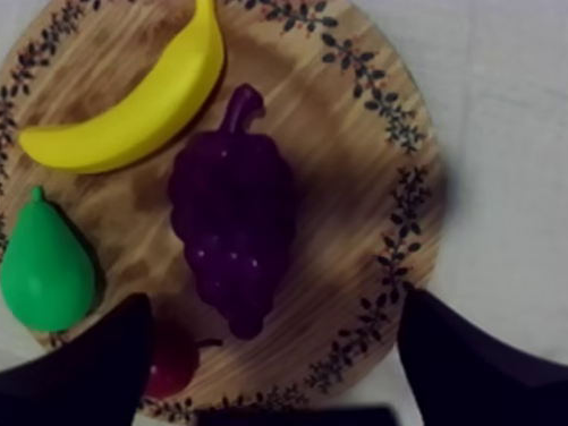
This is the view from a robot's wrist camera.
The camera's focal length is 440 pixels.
From where the picture was taken, the wooden board @ <383, 147> is about 24.1 centimetres away.
The Euclidean distance from the banana @ <135, 109> to the pear @ <45, 272> measures 11.1 centimetres.
The vector from pixel <382, 284> to pixel <471, 201> has a length of 7.5 centimetres.
The estimated depth of the pear @ <45, 272> from the camera is 23.2 centimetres.
Looking at pixel <98, 181> and the banana @ <135, 109>, what sits nearer the lens is the banana @ <135, 109>.
The small red fruit @ <176, 357> appears at a camera distance of 25.8 centimetres.
Comparing pixel <471, 201> and pixel <204, 138>, the smaller distance from the camera belongs to pixel <204, 138>.
Between pixel <290, 22> and pixel <287, 292>, the one more in the foreground is pixel <290, 22>.
